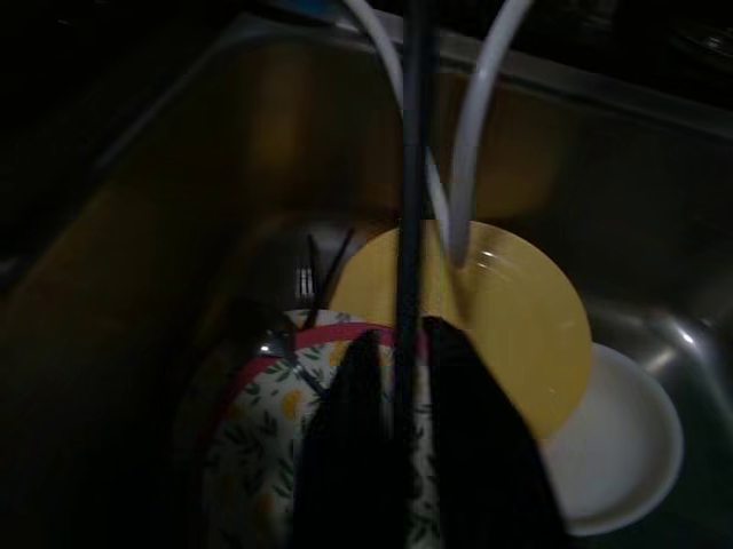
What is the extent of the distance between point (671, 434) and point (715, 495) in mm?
83

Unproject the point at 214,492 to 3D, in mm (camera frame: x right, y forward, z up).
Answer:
(-87, 263, -133)

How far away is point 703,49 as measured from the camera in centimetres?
35.7

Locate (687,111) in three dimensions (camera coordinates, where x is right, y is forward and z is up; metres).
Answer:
(0.241, 0.343, 0.113)

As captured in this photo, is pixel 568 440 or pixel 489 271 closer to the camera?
pixel 568 440

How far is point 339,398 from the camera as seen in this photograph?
0.08 meters

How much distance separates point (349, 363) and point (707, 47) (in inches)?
16.57

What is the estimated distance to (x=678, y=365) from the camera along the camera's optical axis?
1.352ft

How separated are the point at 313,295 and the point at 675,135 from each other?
30.3cm

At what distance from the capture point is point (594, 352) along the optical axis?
35.6 cm

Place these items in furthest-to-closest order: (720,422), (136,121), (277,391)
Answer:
1. (720,422)
2. (277,391)
3. (136,121)

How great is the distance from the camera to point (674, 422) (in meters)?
0.32

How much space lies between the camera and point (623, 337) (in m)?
0.42

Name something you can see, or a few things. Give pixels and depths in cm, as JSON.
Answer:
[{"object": "white plate", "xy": [624, 452], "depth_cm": 31.5}, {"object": "yellow plate", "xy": [515, 308], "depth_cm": 37.6}]

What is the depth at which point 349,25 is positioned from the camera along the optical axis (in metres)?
0.32

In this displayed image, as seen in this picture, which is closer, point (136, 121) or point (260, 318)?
point (136, 121)

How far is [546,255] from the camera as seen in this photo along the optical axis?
428mm

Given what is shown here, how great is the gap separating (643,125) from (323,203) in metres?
0.26
